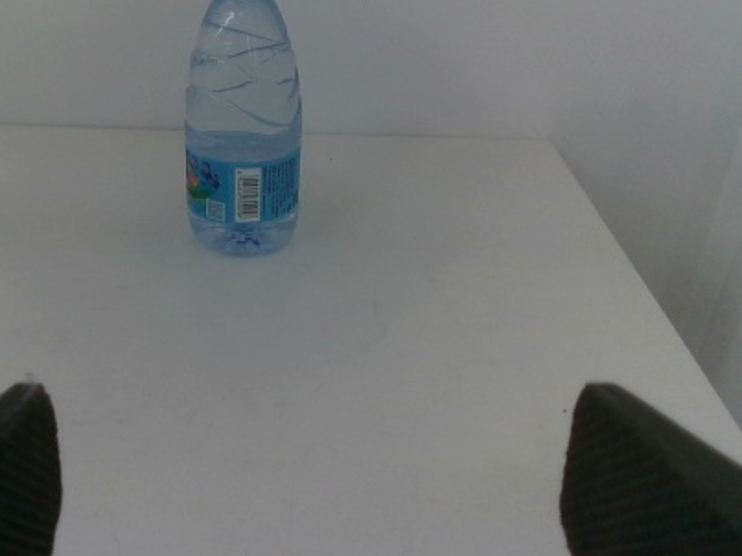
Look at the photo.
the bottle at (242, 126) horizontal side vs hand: left
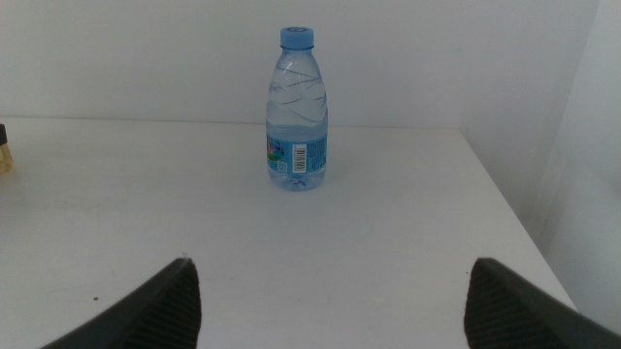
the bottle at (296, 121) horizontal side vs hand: left
